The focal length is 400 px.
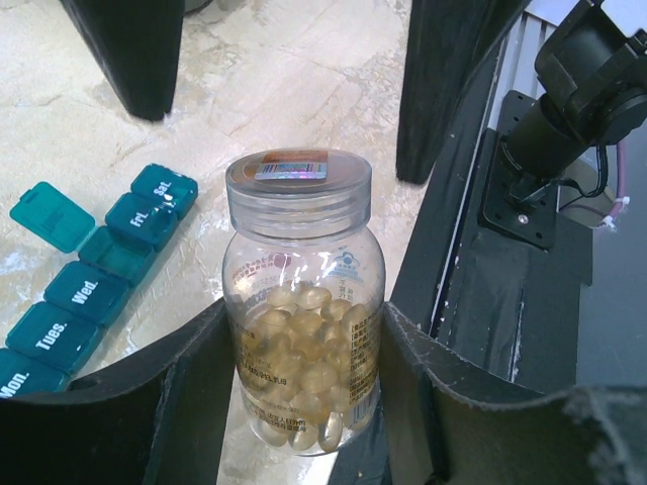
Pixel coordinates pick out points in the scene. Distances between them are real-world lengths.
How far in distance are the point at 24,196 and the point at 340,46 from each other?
1.106 feet

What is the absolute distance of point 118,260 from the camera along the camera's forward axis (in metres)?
0.254

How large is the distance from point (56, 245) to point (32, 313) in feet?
0.135

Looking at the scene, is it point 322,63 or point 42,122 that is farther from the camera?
point 322,63

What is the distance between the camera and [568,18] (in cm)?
28.8

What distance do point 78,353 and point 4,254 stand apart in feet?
0.313

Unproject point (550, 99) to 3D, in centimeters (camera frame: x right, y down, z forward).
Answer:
(19.2, -12.7, 34.0)

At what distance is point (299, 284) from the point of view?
10.5 cm

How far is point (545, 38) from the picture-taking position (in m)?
0.535

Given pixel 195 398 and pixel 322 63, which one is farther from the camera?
pixel 322 63

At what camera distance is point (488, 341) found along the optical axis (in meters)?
0.296

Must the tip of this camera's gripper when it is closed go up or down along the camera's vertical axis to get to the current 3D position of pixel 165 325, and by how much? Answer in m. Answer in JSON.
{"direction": "down", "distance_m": 0.028}

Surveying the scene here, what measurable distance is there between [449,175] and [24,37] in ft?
1.299

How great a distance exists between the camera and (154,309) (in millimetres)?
257

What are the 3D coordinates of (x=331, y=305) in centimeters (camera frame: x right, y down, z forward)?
(0.0, 1.6, 10.8)

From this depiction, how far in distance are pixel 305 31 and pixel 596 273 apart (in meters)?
0.379

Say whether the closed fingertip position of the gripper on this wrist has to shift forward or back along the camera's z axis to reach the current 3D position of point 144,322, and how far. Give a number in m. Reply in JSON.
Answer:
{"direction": "forward", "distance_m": 0.103}

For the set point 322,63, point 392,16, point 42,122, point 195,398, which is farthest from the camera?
point 392,16

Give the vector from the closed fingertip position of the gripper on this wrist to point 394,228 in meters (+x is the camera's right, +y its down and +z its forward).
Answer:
(0.063, -0.038, 0.184)

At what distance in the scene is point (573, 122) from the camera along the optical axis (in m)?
0.300

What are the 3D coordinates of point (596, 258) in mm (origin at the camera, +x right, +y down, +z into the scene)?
(245, 12, 358)

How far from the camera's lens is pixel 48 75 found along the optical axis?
324 millimetres

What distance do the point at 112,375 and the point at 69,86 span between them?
340mm

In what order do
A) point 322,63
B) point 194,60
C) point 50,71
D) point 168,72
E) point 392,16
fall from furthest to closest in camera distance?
point 392,16 → point 322,63 → point 194,60 → point 50,71 → point 168,72

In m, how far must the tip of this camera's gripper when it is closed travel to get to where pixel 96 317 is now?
0.150

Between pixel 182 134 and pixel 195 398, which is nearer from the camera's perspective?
pixel 195 398

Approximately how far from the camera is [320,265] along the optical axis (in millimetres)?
104
